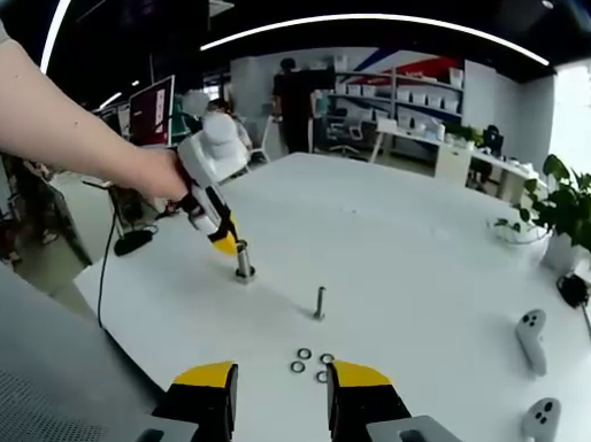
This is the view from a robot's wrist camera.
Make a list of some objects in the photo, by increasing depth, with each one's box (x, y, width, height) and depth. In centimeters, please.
- metal bolt: [236, 240, 19, 44]; 40.2 cm
- computer monitor: [129, 76, 46, 71]; 63.0 cm
- white shelf unit: [328, 68, 135, 51]; 346.7 cm
- office chair: [327, 115, 40, 46]; 402.6 cm

